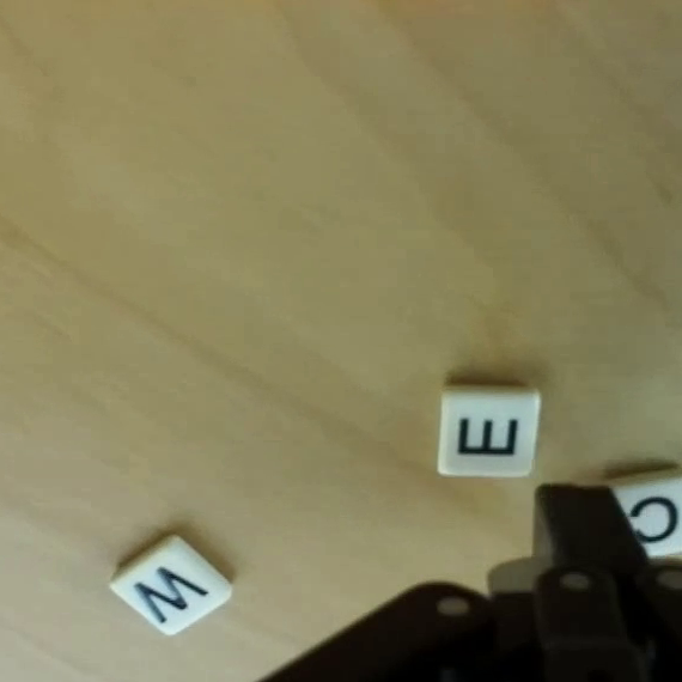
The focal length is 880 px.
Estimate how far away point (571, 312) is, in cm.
16.1
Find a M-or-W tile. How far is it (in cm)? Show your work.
Position in the image: (172, 588)
Opposite edges: (139, 555), (204, 617)
Apparent span = sqrt((204 - 139)**2 + (617 - 555)**2) = 90 px
Physical span ~ 1.9 cm
Distance = focal length * physical span / apparent span = 880 * 1.9 / 90 = 18.6 cm
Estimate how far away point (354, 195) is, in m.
0.150
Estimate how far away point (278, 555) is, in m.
0.186
